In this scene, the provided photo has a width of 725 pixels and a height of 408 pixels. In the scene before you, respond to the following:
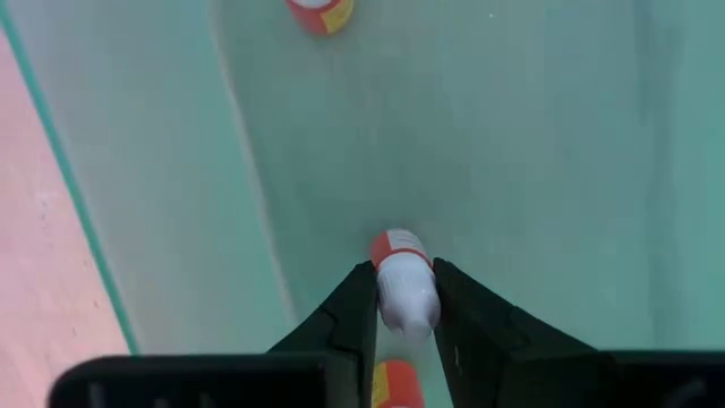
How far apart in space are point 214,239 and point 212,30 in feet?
0.240

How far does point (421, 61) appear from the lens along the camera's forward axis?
12.4cm

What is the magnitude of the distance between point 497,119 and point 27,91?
0.162m

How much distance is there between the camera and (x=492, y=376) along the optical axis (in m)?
0.063

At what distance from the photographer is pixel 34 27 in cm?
12.1

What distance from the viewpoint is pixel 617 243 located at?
133 mm

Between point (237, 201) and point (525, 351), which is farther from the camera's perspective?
point (237, 201)

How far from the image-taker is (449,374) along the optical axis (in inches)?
3.38

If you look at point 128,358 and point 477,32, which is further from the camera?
point 477,32

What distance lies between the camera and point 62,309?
144 mm

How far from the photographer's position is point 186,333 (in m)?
0.144

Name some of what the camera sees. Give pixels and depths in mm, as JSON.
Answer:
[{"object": "tiny food coloring bottle", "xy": [404, 281], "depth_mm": 92}]

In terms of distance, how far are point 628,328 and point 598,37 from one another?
0.108 metres

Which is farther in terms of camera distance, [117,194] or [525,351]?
[117,194]

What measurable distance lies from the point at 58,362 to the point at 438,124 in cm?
17.7

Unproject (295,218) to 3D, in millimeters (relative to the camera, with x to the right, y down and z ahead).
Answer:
(-26, 4, 135)

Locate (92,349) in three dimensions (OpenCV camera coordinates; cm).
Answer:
(-11.0, 5.7, 14.6)

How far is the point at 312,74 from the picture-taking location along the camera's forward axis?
12.5cm
